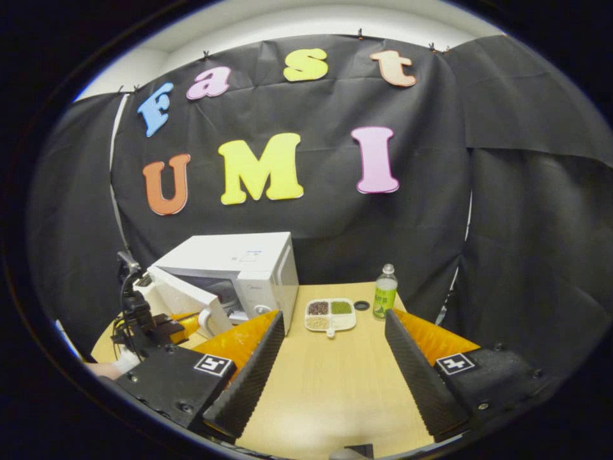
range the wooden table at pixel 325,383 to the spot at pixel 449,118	113.4 centimeters
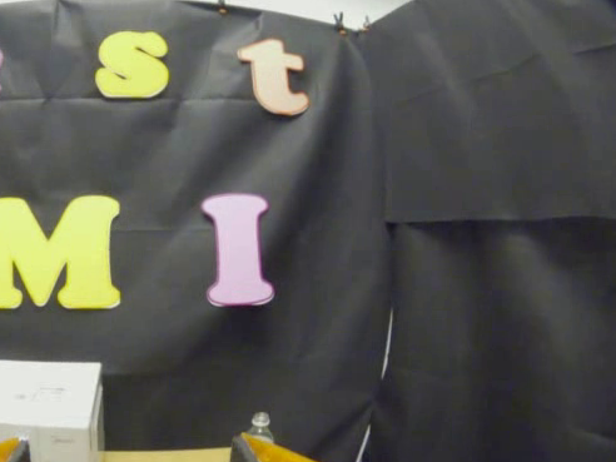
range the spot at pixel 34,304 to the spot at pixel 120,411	37.1 centimeters
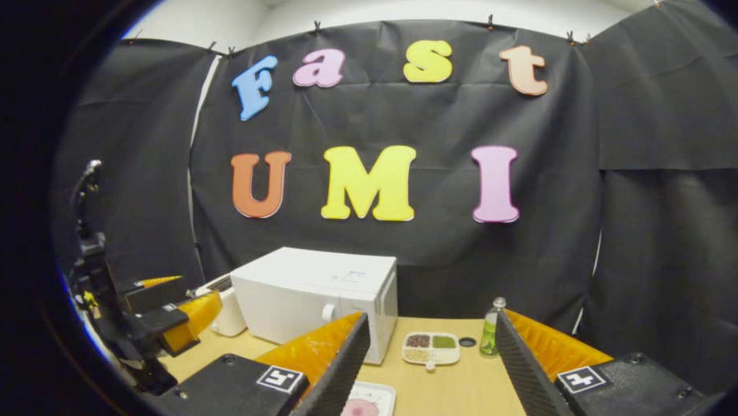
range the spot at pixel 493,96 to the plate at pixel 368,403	111.3 centimeters
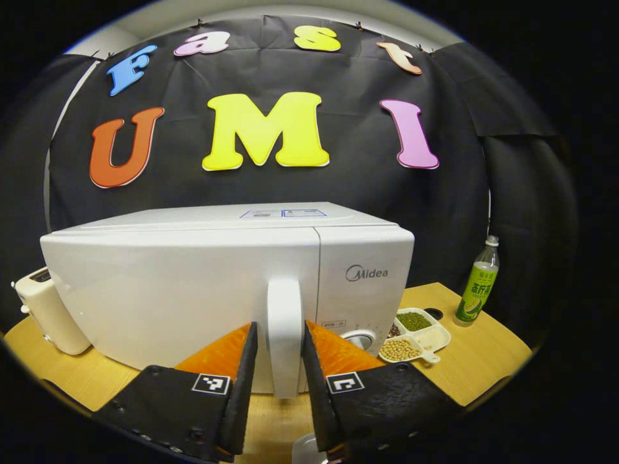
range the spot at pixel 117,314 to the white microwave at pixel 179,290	9.8 centimeters
